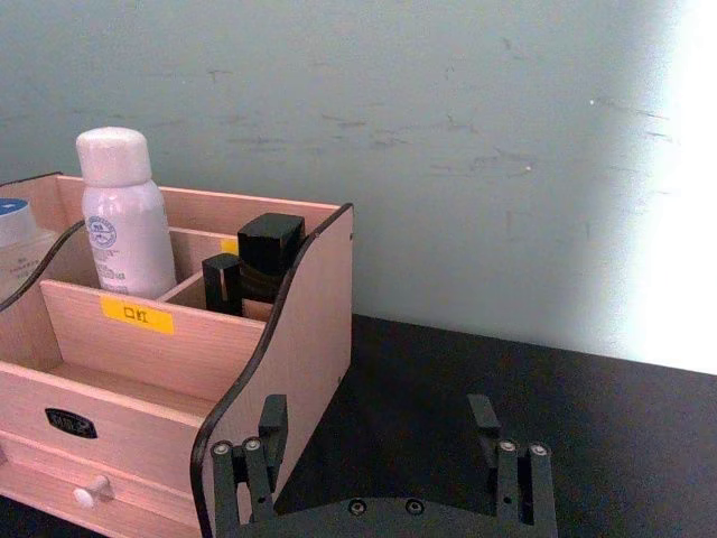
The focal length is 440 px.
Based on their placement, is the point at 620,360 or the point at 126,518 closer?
the point at 126,518

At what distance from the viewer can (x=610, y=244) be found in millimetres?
361

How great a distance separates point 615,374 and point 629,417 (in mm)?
51

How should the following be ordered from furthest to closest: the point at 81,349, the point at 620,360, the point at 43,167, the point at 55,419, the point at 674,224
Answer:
the point at 43,167 → the point at 620,360 → the point at 674,224 → the point at 81,349 → the point at 55,419

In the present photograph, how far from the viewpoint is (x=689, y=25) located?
0.292 meters

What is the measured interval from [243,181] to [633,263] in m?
0.358

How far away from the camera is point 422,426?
0.993 ft

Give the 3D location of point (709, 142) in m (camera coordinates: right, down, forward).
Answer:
(0.255, -0.091, 0.315)

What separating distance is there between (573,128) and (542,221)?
0.250 feet

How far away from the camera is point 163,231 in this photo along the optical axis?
0.268m

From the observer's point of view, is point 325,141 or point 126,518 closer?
point 126,518

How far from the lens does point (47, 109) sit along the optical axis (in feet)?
1.537

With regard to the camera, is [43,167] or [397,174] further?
[43,167]

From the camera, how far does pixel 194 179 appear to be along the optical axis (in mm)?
451

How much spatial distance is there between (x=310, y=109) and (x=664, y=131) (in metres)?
0.277

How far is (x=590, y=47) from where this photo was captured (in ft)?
1.024

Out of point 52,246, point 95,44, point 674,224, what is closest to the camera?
point 52,246

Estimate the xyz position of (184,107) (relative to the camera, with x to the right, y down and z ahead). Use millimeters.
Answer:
(-165, -156, 421)

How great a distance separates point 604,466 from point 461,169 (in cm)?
24.0

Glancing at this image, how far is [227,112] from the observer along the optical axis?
1.347 ft

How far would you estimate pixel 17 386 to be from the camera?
0.707 ft

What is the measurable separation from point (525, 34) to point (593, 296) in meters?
0.221

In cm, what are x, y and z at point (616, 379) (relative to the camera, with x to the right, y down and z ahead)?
(21.1, 8.9, 35.3)
